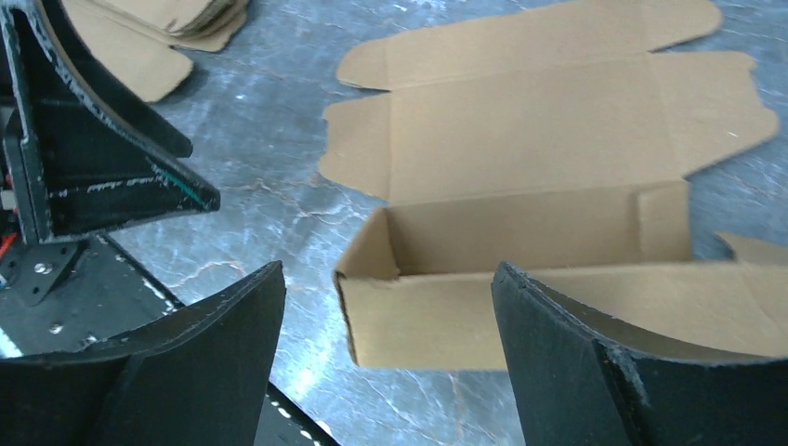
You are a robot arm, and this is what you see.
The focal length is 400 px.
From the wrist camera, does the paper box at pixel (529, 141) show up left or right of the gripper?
The paper box at pixel (529, 141)? right.
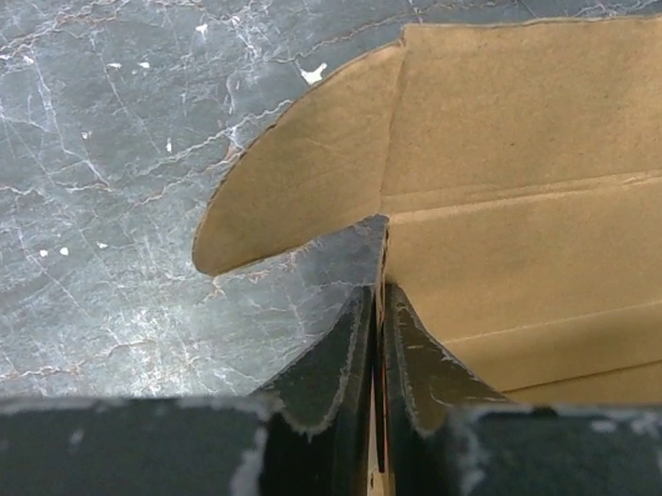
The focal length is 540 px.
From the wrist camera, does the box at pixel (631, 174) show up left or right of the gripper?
The box at pixel (631, 174)? right.
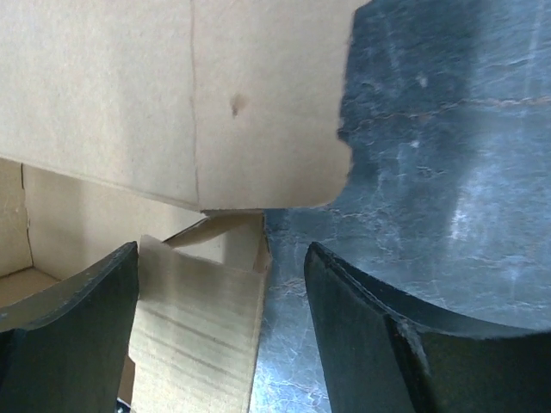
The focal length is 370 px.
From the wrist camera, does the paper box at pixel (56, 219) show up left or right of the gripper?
The paper box at pixel (56, 219)? left.
